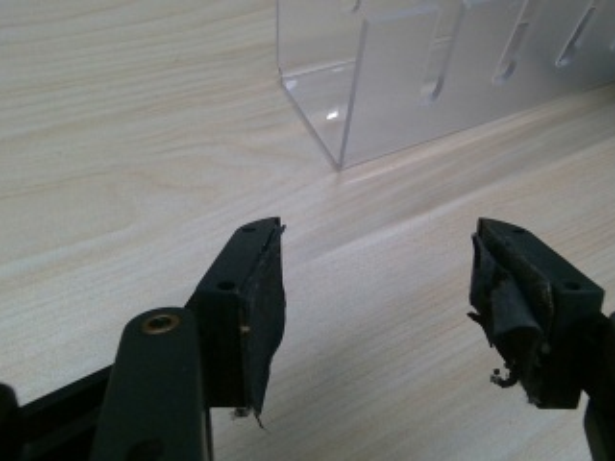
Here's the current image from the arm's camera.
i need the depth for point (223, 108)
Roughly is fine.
The camera is 20 cm from point (223, 108).
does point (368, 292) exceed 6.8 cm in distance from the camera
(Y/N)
Y
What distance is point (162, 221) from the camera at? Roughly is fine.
Roughly 17 cm from the viewpoint.
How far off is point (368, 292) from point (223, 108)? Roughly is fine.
They're about 11 cm apart.
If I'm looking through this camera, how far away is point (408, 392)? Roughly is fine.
Maybe 13 cm.
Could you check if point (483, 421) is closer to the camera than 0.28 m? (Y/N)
Y
